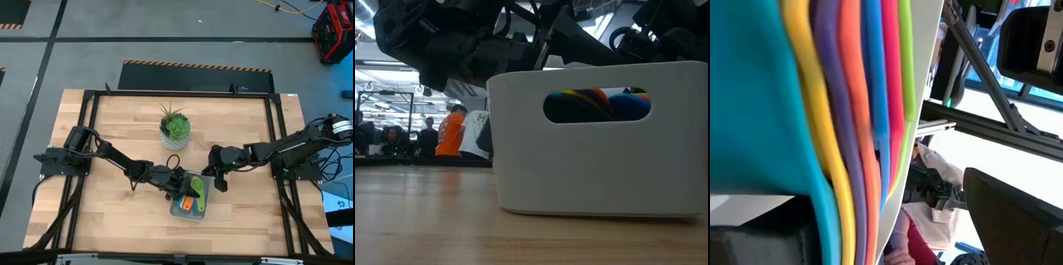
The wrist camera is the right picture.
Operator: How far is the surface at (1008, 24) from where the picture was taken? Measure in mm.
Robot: 147
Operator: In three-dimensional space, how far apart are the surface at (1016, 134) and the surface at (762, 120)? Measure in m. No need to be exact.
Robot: 0.50
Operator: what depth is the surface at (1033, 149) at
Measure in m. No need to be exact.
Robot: 0.46
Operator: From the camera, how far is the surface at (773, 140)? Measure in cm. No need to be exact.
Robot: 6
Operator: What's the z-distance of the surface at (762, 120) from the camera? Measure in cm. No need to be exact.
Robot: 6
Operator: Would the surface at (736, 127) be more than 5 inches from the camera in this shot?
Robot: no
